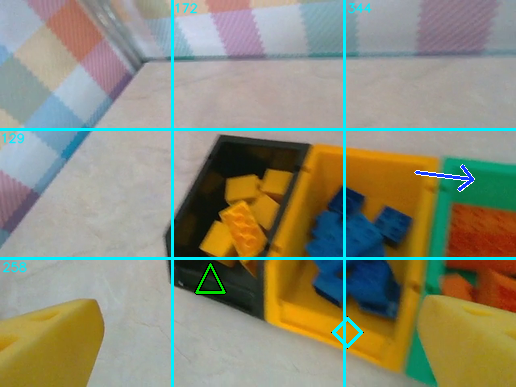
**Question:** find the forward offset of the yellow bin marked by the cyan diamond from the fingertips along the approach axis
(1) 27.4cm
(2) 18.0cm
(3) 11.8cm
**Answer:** 3

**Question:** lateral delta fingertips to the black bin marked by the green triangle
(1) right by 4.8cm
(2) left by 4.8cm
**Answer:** 2

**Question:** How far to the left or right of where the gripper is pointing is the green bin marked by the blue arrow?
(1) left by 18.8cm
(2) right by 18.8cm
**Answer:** 2

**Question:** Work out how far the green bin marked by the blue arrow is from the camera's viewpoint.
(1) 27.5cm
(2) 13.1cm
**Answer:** 1

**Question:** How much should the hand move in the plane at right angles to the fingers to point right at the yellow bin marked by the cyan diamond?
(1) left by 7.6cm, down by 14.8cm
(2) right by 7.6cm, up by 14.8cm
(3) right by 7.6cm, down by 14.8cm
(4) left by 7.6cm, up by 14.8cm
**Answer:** 3

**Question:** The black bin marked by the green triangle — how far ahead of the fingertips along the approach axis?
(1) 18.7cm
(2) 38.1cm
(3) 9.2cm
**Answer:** 1

